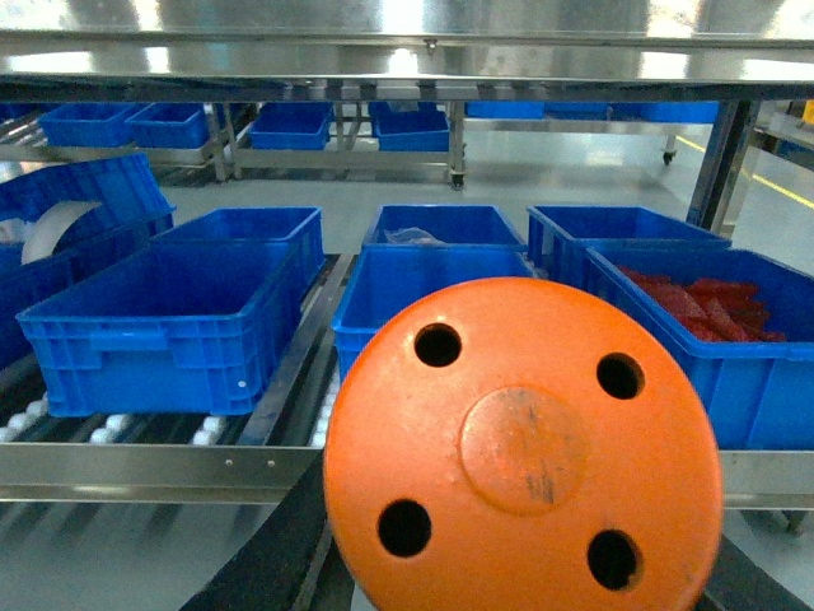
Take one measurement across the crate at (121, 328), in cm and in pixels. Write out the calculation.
Actual size ≈ 43.4 cm
Edge pixels: (23, 329), (295, 327)
Size in the image = sqrt((295 - 23)^2 + (329 - 327)^2) = 272 px
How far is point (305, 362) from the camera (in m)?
0.911
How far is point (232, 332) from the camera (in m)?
0.705
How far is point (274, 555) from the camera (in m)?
0.069
